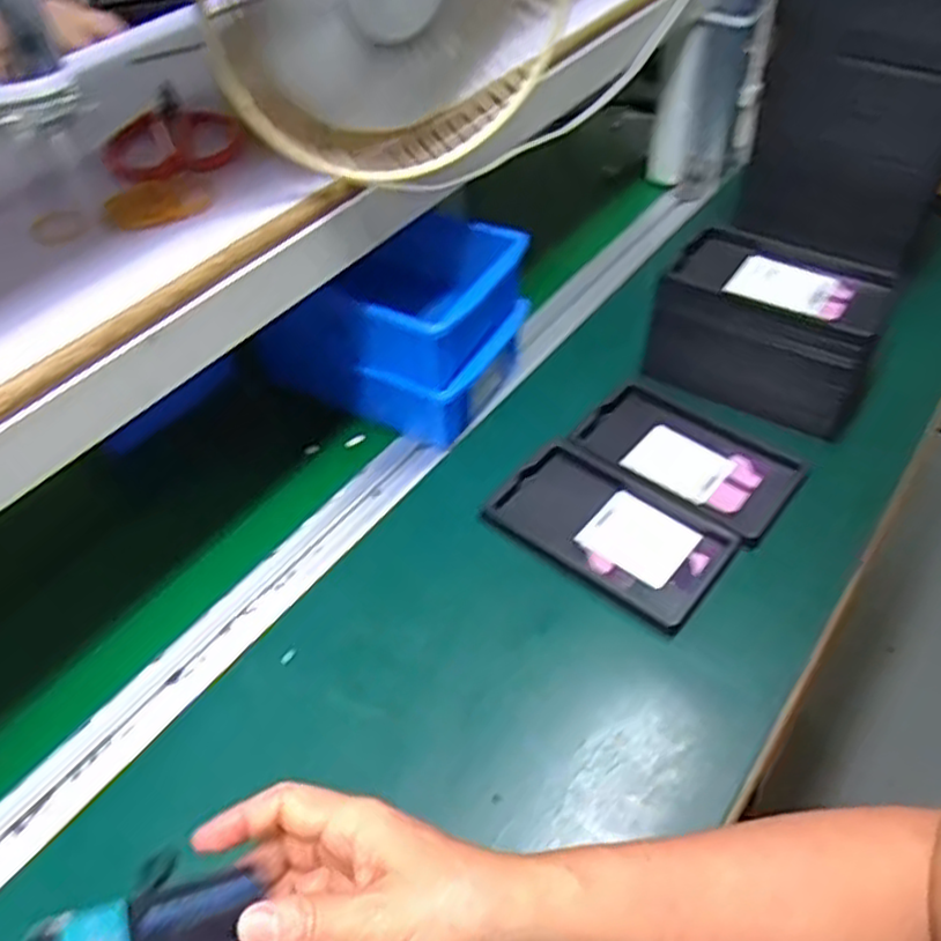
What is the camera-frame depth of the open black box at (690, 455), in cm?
63.6
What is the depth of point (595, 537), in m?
0.58
